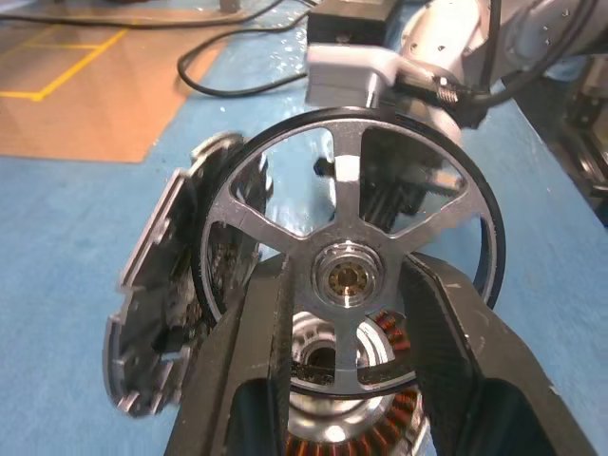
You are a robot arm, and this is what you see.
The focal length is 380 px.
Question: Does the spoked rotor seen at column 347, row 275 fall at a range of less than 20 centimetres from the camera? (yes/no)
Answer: yes

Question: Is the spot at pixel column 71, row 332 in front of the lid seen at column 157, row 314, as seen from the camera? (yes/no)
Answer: no

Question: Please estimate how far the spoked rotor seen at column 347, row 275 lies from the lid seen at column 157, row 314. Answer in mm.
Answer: 53 millimetres

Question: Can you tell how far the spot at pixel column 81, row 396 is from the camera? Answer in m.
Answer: 0.174 metres

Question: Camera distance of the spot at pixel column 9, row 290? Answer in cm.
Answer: 21.8 centimetres

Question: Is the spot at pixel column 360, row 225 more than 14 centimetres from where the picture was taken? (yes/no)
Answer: no

